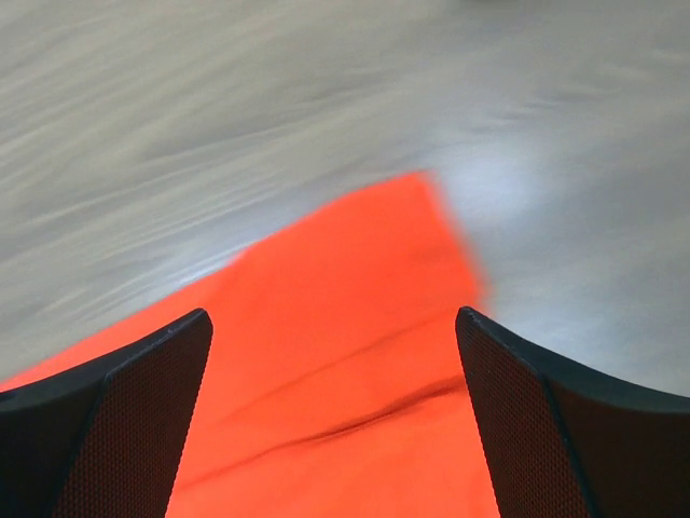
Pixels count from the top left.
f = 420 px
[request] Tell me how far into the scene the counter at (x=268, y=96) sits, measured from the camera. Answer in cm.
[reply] Looks like 27.5 centimeters.
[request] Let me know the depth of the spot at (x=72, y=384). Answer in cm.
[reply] Maybe 8.2 centimeters.
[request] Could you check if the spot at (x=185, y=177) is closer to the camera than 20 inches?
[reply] Yes.
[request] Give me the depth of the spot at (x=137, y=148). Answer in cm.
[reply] 29.9 centimeters, roughly.
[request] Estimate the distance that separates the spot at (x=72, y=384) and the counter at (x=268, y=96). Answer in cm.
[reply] About 23.4 centimeters, straight-line.
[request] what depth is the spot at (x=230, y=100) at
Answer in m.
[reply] I'd say 0.281 meters.
